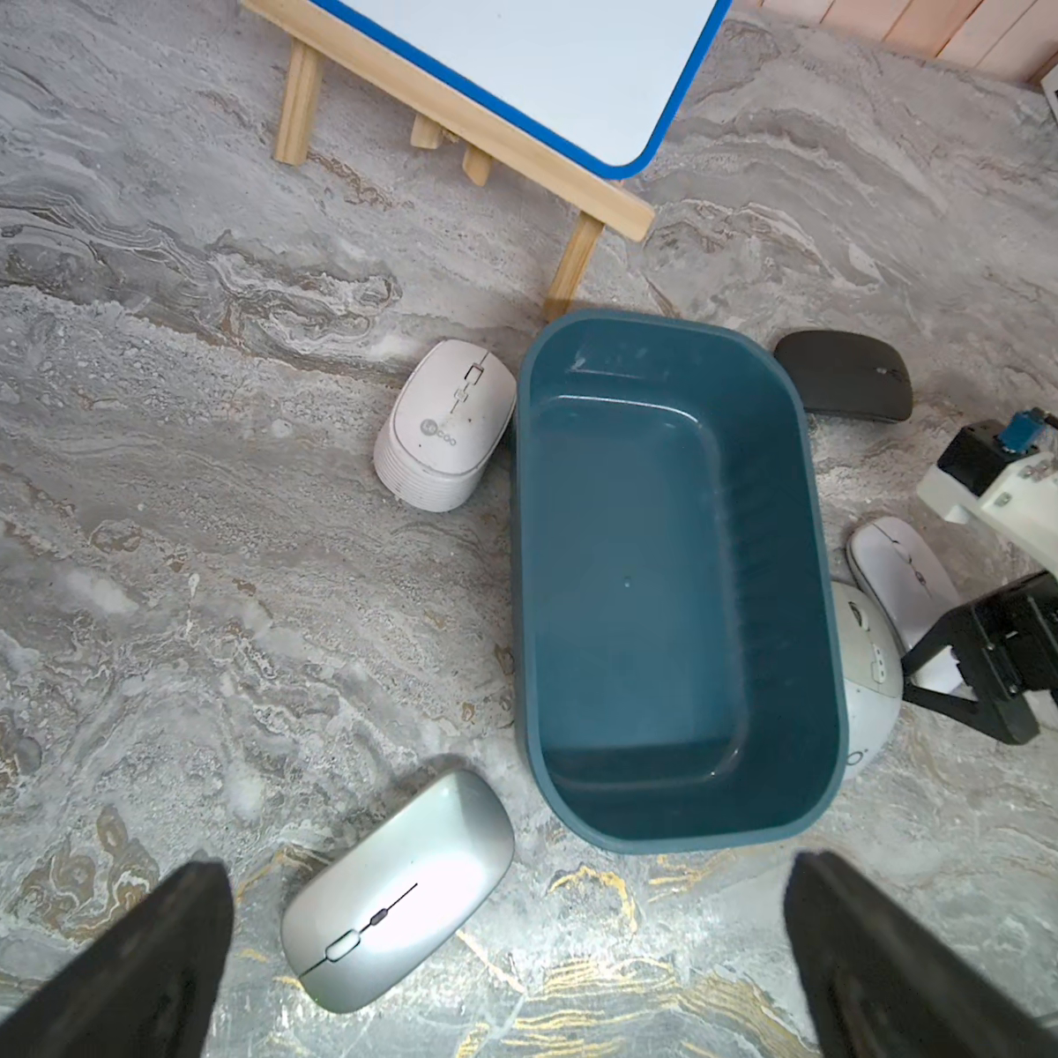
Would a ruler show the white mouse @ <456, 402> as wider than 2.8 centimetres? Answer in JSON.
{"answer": true}
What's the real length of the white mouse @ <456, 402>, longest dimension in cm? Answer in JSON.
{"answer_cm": 9}
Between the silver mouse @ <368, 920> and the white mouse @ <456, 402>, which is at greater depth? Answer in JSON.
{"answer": "white mouse"}
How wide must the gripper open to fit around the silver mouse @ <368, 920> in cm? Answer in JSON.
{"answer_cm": 5}
